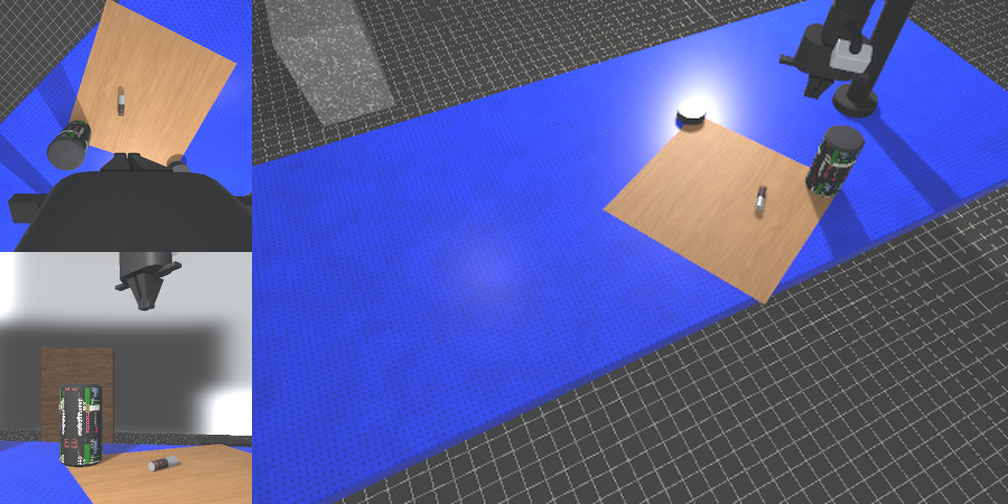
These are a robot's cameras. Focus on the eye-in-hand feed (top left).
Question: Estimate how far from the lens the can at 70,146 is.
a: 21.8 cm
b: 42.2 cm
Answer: a

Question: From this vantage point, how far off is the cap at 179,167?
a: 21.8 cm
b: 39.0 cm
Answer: b

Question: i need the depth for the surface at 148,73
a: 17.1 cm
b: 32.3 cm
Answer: b

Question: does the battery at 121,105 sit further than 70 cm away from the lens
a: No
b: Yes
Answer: a

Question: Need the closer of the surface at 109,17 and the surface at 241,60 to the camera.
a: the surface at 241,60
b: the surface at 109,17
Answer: b

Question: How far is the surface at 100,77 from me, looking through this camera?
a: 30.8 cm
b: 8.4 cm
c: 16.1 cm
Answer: a

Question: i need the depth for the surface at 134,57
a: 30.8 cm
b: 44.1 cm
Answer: a

